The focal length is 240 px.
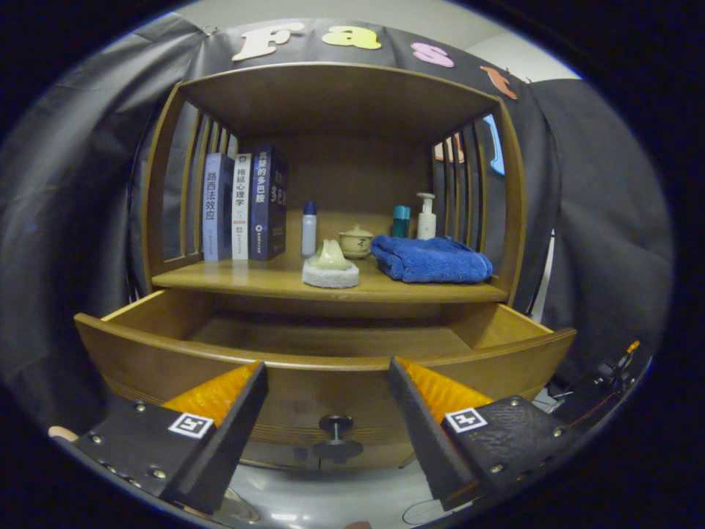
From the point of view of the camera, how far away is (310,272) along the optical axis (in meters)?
0.30

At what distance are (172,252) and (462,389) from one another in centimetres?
78.5

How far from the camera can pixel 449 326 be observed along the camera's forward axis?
459 millimetres

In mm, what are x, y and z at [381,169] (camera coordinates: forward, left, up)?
(607, -84, 297)

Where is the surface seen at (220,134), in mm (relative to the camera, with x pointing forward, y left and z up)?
(410, 289, 351)

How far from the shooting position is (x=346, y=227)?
2.070ft

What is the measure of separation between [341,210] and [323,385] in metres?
0.54

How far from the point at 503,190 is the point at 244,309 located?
90.6 cm

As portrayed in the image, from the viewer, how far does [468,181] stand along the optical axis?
16.71 inches

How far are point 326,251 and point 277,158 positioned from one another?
0.33 meters

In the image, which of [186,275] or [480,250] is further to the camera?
[480,250]

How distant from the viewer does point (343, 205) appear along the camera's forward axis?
61.9 cm

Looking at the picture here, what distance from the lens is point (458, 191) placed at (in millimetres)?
476

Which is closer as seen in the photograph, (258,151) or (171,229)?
(258,151)

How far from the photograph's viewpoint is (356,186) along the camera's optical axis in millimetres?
612

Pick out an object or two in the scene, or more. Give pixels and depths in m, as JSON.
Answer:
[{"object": "folded blue towel", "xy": [432, 259], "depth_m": 0.342}, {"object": "countertop", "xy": [264, 281], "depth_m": 0.310}, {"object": "lidded ceramic pot", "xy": [356, 241], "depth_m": 0.524}, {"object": "wooden drawer", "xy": [322, 371], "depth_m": 0.140}, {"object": "pump bottle", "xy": [426, 217], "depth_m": 0.559}, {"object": "small white bottle", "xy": [309, 228], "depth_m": 0.521}]

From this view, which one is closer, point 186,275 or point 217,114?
point 186,275

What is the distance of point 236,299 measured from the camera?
44.5 centimetres
